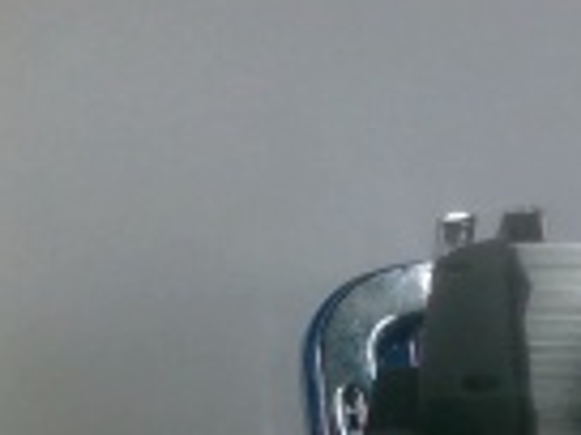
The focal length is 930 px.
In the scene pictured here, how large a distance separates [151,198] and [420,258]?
5.0cm

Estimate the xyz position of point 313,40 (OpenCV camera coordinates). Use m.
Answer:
(0.006, -0.035, 0.189)

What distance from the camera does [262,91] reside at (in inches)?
7.29

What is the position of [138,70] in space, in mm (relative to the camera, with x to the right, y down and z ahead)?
(-28, -28, 190)

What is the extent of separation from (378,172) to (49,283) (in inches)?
2.39

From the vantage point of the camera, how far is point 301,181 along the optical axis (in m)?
0.176

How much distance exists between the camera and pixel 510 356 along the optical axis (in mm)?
78

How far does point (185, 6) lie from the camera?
7.72 inches

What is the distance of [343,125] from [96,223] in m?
0.048

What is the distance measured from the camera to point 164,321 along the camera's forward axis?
167 mm

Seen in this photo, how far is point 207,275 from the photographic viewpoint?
17.0 centimetres

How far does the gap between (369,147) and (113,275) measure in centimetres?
5.1

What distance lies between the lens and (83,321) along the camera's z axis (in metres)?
0.168

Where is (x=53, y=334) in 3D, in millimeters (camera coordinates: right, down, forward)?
(-39, 20, 168)

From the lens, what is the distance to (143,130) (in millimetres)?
184

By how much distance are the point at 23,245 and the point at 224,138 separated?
0.131 ft

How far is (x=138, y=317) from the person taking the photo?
168 millimetres
